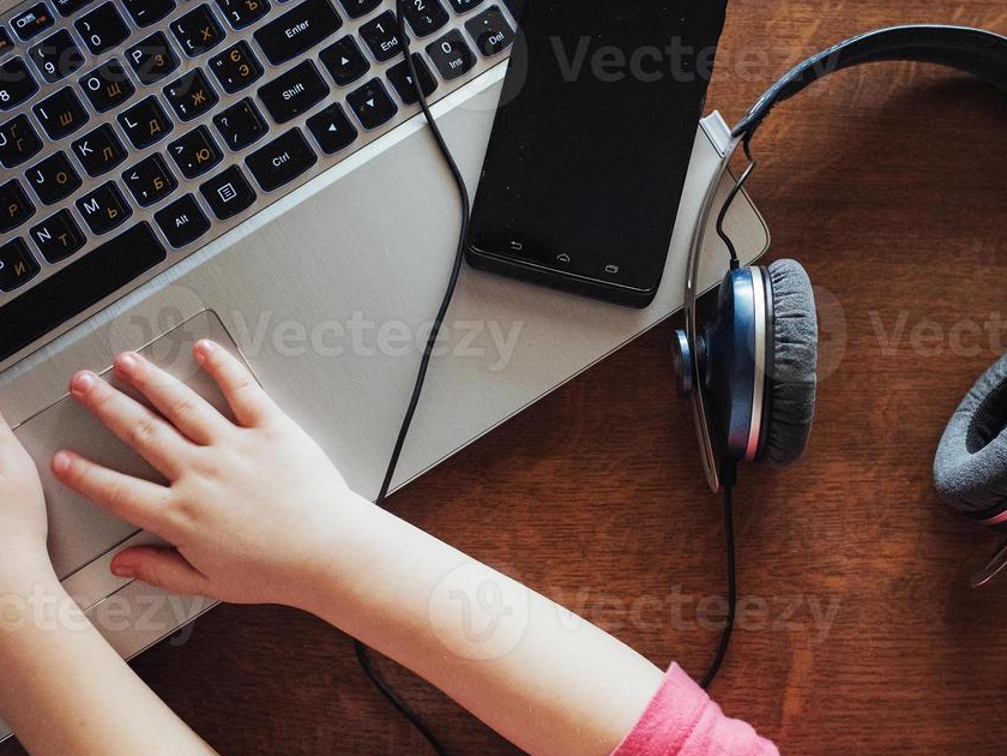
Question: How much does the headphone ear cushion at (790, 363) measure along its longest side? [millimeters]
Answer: Approx. 72mm.

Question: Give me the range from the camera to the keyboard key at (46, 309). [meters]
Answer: Approx. 0.517m.

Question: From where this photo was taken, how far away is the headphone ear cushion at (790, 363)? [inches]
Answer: Approx. 20.3in.

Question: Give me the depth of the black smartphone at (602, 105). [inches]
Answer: Approx. 21.1in.

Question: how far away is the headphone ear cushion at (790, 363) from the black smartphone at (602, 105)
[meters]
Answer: Approx. 0.117m.

